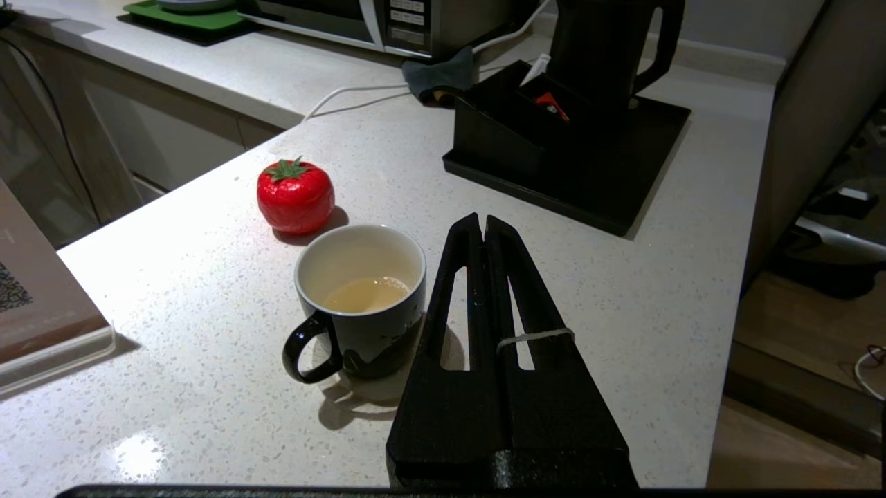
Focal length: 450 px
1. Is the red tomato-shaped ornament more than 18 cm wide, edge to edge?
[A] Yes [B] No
B
